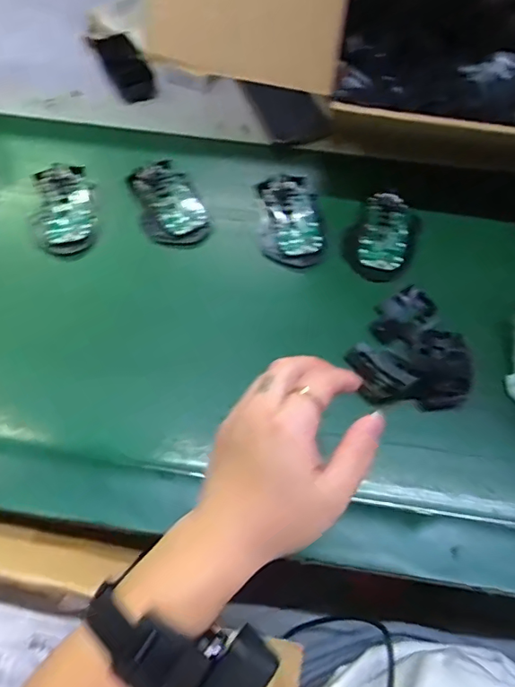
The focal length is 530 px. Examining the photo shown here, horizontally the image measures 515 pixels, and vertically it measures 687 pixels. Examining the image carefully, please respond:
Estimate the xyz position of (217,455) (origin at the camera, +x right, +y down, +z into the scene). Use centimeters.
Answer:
(-2.4, 6.7, 31.9)

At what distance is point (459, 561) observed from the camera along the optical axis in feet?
1.421

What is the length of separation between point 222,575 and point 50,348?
44.1cm

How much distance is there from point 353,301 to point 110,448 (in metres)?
0.362

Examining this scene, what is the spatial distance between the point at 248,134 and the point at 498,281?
1.153 feet

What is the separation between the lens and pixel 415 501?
0.462 meters

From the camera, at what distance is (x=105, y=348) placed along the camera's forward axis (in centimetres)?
63.8

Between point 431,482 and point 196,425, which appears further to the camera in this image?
point 196,425

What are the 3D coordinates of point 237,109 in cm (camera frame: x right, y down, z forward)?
(-2.4, -27.9, 63.8)

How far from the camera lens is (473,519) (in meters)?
0.449

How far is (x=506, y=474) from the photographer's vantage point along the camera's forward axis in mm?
463

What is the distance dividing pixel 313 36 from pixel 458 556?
46.9cm

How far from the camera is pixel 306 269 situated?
0.549 metres

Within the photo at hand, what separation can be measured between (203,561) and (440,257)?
1.736ft

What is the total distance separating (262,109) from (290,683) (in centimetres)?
57.7

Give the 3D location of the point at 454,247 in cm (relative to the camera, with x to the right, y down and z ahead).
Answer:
(24.2, -11.9, 65.6)

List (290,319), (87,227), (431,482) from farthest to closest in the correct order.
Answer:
(87,227)
(290,319)
(431,482)

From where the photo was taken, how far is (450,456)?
1.542 ft

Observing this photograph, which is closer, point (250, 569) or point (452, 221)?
point (250, 569)

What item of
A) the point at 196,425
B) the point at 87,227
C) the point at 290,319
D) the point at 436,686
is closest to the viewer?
the point at 436,686

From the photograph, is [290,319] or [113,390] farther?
[113,390]

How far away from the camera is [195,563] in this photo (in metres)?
0.294

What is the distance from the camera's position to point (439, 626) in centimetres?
53.8
